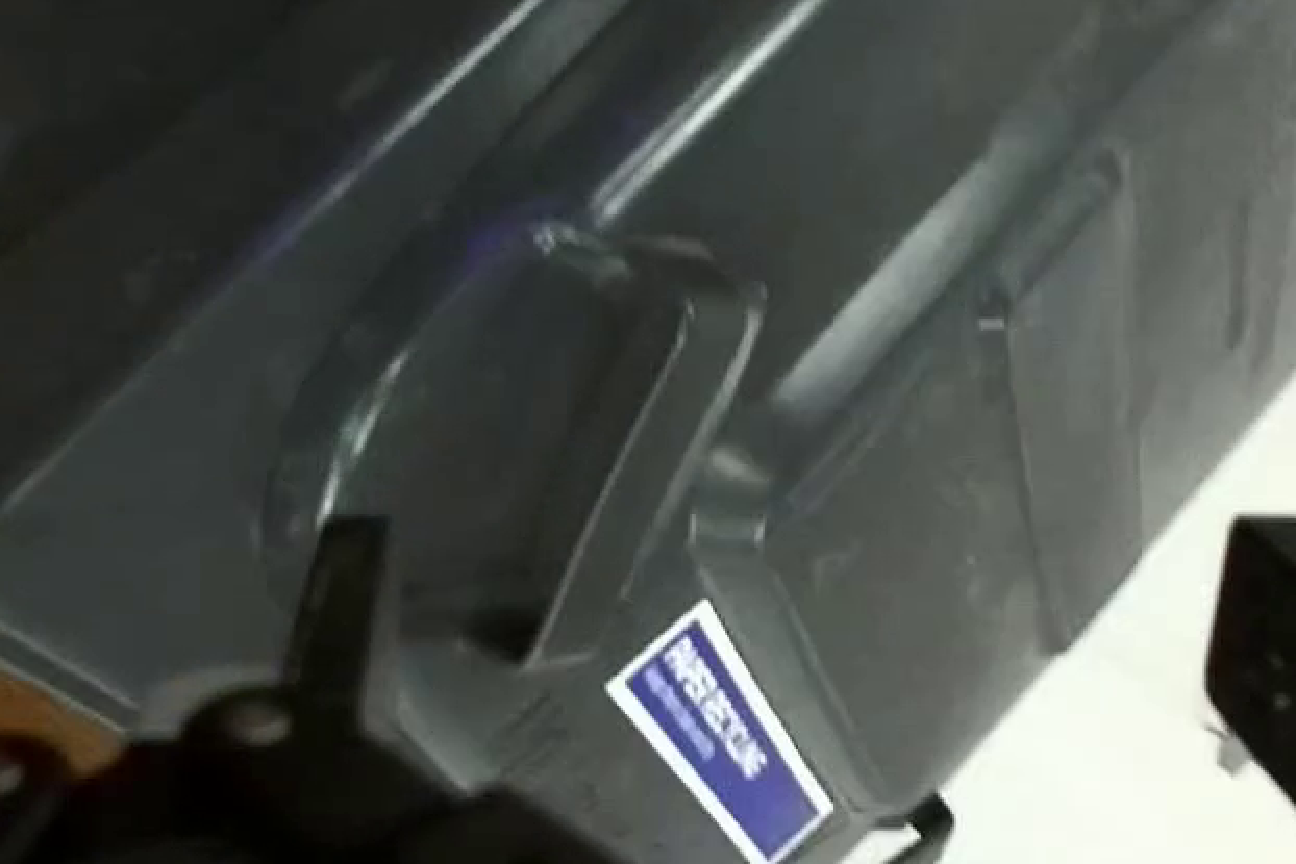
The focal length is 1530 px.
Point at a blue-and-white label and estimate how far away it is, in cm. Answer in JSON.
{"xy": [719, 738], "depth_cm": 43.6}
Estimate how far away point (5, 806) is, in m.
0.104
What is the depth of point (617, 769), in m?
0.411
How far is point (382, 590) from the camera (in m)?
0.141
